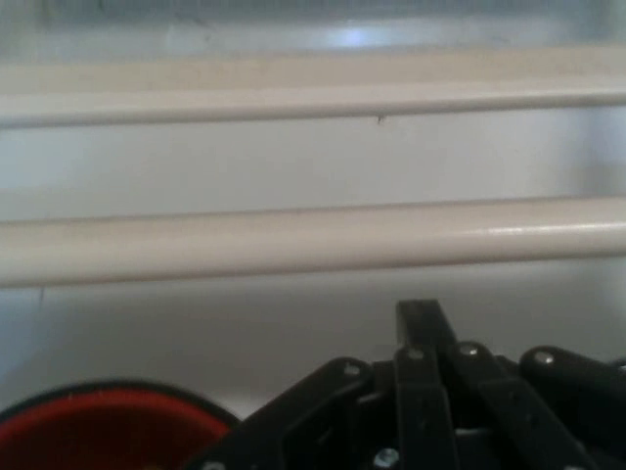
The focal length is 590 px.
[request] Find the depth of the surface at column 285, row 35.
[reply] 34.9 centimeters.
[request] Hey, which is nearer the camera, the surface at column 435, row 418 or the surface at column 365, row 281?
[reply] The surface at column 435, row 418.
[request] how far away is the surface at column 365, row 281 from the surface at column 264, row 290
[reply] 5.2 centimeters.
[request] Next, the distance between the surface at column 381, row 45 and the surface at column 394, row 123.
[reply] 4.9 centimeters.
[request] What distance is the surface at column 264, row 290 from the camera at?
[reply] 30.0 centimeters.
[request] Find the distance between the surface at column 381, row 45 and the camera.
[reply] 35.0 centimeters.
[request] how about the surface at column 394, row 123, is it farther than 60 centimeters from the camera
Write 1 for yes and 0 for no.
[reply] 0
